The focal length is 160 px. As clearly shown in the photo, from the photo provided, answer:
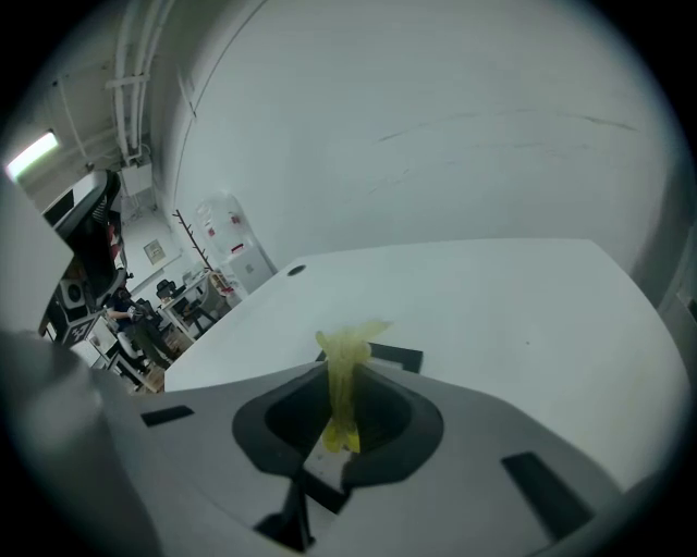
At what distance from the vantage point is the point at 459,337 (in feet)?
0.511

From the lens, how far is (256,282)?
3.968 ft

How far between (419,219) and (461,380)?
572 mm

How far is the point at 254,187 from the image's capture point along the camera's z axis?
872 mm

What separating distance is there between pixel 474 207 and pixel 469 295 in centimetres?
44.2

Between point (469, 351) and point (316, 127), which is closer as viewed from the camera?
point (469, 351)

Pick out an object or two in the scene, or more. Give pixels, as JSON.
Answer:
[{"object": "cloth", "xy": [346, 351]}]

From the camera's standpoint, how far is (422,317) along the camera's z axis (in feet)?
0.659

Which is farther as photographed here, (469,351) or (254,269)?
(254,269)

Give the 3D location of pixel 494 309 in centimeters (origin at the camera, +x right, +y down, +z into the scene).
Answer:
(18.4, 3.9, 16.1)

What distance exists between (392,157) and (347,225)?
344 millimetres

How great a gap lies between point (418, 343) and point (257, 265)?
4.336ft

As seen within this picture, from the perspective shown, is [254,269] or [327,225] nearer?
[327,225]

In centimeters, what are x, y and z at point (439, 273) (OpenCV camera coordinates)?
(16.0, -0.8, 26.1)

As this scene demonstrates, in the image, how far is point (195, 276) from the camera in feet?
7.220

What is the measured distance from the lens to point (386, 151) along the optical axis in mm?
481

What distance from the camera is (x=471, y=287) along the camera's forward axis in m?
0.206

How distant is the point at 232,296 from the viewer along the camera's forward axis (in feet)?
5.791
